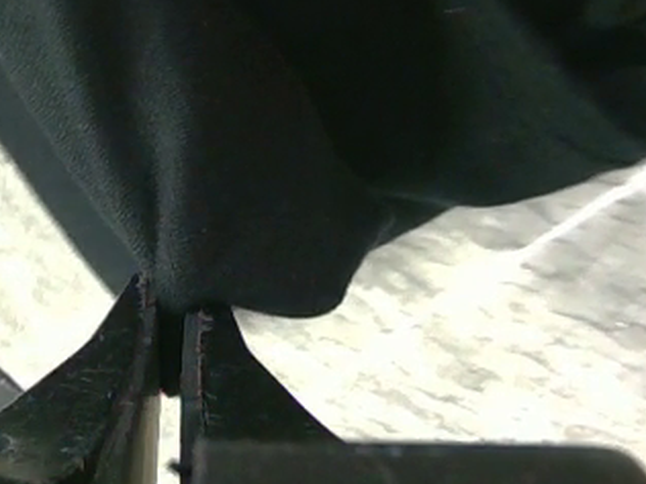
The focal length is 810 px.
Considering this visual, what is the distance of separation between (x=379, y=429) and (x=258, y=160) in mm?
161

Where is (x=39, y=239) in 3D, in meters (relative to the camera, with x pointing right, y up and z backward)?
(-0.127, 0.001, -0.349)

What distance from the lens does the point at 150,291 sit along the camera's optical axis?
129mm

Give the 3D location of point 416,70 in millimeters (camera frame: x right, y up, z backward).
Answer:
(19, 37, -174)

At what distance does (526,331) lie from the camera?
0.219m

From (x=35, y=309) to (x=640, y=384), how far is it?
0.282 m

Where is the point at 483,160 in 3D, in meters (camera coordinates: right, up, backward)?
(0.033, 0.017, -0.174)

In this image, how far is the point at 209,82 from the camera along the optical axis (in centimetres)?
12.7

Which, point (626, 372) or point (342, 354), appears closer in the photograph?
point (626, 372)

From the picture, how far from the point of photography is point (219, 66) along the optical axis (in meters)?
0.128

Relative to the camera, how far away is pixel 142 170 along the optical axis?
0.423ft

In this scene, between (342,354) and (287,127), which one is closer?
(287,127)

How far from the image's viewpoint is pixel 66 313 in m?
0.368

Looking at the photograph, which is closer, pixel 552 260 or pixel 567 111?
pixel 567 111

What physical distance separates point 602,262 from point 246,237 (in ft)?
0.321

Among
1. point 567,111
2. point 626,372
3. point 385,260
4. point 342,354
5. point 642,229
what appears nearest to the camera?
point 567,111

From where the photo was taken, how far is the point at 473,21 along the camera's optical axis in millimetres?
165

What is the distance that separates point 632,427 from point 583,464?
0.195 meters

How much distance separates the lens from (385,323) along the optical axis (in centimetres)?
24.7

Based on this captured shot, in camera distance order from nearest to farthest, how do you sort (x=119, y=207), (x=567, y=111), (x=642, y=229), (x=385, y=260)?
(x=119, y=207) < (x=567, y=111) < (x=642, y=229) < (x=385, y=260)

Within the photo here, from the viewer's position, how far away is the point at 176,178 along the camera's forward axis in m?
0.128

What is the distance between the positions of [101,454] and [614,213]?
5.82 inches

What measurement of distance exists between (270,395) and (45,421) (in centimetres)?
2.5
